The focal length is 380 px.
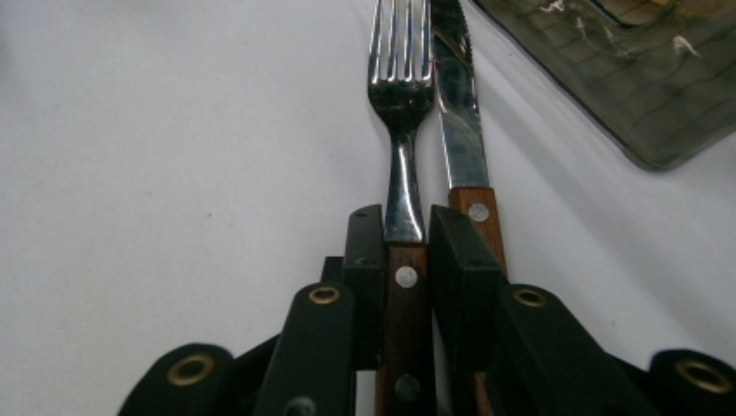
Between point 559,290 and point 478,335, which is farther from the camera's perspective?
point 559,290

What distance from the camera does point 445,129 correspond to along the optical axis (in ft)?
0.418

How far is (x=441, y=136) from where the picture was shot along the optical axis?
12.8cm

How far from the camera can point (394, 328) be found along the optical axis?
0.085 metres

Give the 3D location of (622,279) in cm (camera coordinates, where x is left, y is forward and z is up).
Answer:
(-7.6, 11.1, -2.1)

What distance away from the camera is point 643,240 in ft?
0.380

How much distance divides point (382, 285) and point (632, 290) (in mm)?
83

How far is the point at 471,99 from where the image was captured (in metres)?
0.133

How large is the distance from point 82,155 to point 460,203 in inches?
4.97

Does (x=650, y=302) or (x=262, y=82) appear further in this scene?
(x=262, y=82)

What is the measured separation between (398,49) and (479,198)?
0.197 ft

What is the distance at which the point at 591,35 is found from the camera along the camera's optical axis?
0.118 metres

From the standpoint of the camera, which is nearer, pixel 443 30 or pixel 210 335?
pixel 210 335

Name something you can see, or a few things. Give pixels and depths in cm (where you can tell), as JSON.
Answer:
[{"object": "knife", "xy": [457, 130], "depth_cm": 12.7}, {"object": "clear bin", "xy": [641, 78]}, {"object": "fork", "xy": [400, 96], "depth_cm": 13.3}]

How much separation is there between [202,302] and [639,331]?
12.4cm

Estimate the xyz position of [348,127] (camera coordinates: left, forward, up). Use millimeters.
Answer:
(7, 132, 29)

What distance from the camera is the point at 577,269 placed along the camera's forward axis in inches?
4.42

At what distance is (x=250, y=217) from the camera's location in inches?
4.67
